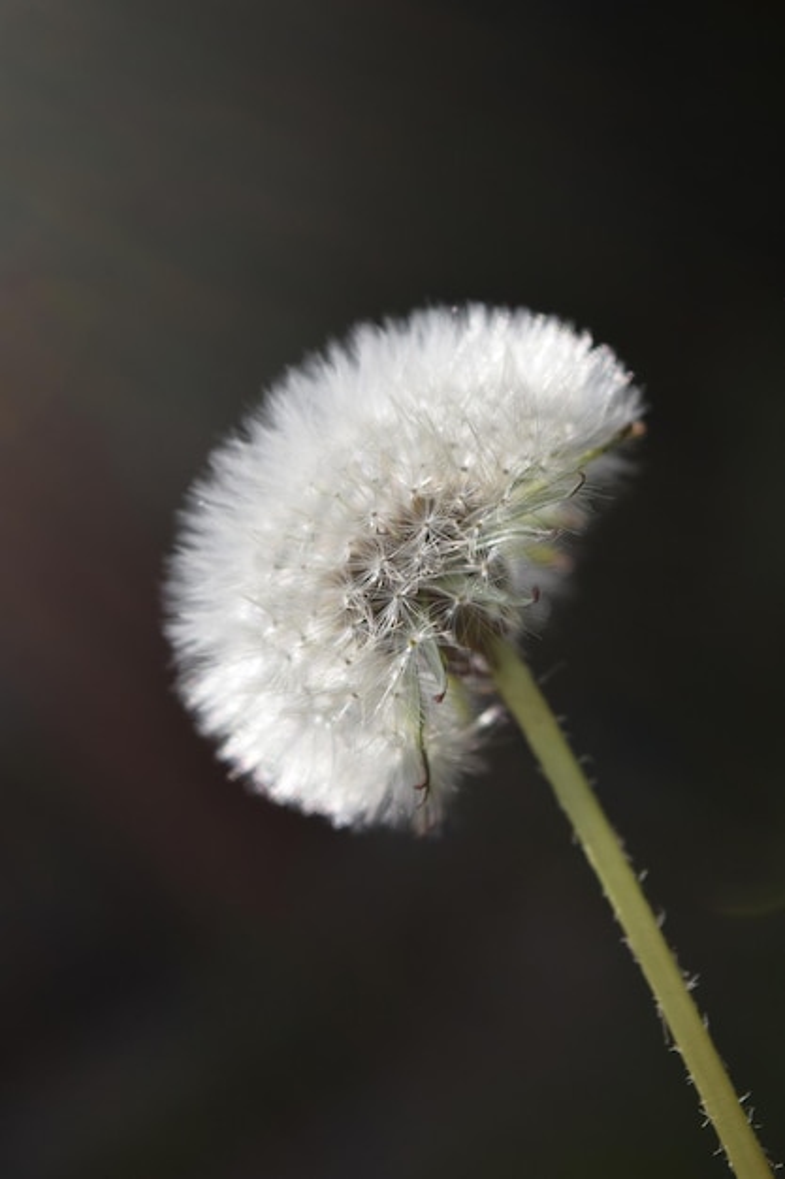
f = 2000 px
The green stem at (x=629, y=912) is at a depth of 128 mm.
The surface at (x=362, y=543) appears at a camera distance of 141 mm.
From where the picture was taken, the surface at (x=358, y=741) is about 140 mm away.
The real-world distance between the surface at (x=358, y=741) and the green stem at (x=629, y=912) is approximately 24 mm.
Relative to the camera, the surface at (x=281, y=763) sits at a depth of 144 mm.
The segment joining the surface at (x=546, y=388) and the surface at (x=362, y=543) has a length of 17 mm.
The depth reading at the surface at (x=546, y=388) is 140 mm.
